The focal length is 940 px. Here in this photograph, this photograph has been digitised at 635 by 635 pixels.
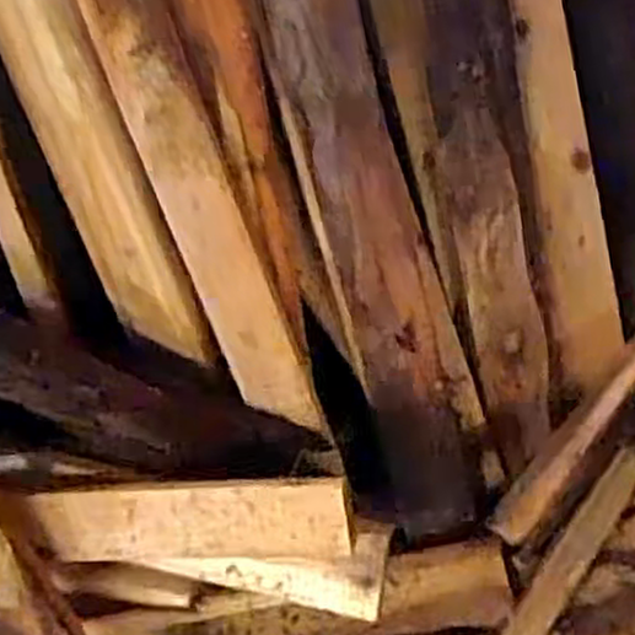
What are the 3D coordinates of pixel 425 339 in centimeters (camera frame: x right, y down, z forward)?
(7.1, 1.4, 61.3)

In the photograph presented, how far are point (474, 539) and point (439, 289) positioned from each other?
0.578 ft

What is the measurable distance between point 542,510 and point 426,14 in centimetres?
34.2

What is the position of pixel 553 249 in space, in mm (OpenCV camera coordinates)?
(175, -50, 685)

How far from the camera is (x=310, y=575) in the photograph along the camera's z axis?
552 mm

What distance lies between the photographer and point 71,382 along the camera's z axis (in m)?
0.560

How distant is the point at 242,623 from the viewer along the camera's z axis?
25.45 inches

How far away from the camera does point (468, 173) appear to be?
23.95 inches

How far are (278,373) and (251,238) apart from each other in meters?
0.092

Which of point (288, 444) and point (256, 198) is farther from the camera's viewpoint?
point (288, 444)

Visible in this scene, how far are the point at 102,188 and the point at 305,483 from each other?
8.15 inches

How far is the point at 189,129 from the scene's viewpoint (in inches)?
19.79

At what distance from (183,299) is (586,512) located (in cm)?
32.8

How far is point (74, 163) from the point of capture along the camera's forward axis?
1.790 feet

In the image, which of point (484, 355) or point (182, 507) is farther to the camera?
point (484, 355)

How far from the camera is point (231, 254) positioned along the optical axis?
54.6cm

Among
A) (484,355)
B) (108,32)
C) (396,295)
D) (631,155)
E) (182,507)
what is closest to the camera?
(108,32)

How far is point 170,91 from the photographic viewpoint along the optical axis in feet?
1.609

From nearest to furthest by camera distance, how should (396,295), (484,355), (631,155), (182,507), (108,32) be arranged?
1. (108,32)
2. (182,507)
3. (396,295)
4. (484,355)
5. (631,155)

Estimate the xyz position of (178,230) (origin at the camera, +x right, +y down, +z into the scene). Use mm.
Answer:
(-79, -50, 537)

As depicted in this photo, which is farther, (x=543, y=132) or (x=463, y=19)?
(x=543, y=132)

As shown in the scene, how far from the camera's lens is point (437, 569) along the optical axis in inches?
25.86

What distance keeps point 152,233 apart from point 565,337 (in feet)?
1.094
